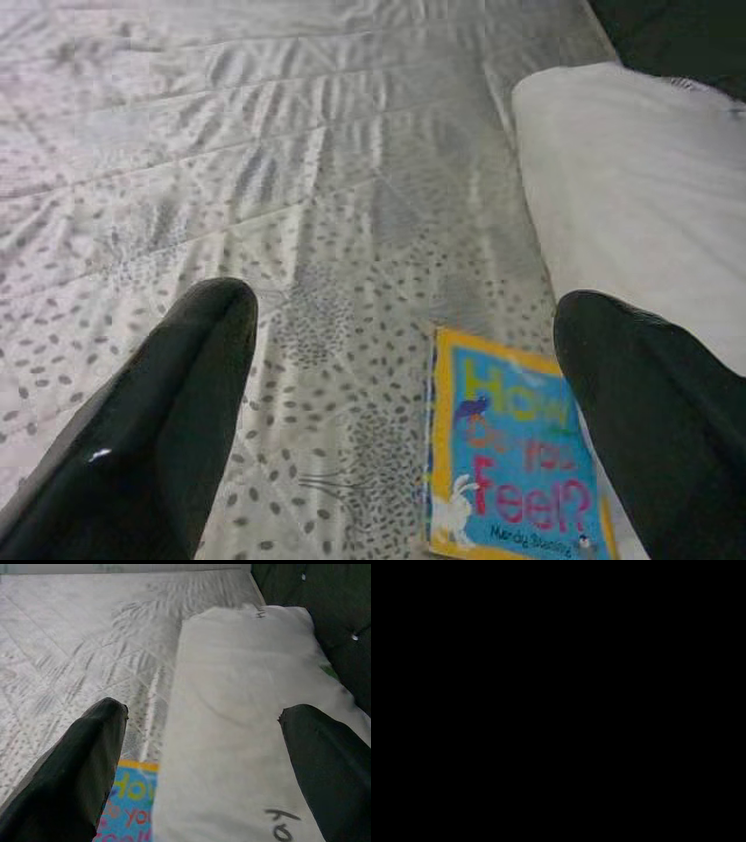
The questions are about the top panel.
What depth would a depth sensor at the camera report for the book located at (513,460)?
Options: 37.3 centimeters | 74.6 centimeters
Answer: 37.3 centimeters
At what distance from the camera does the point at (72,292) appear?
Options: 35.7 centimeters | 139.4 centimeters | 70.5 centimeters | 18.0 centimeters
Answer: 35.7 centimeters
Please identify which of the point at (160,88) and the point at (258,479) is nearest the camera.
Options: the point at (160,88) | the point at (258,479)
Answer: the point at (258,479)
Check whether the distance from the camera to the point at (651,456) is below 4 centimeters.
Options: Yes | No
Answer: No
Need depth of the point at (120,300) from the camera.
Options: 17.6 centimeters | 36.3 centimeters
Answer: 36.3 centimeters
the depth at the point at (569,273)?
Options: 91.2 centimeters | 47.0 centimeters
Answer: 47.0 centimeters
Distance of the point at (288,56) from the lens?
Options: 125.6 centimeters | 63.6 centimeters
Answer: 63.6 centimeters
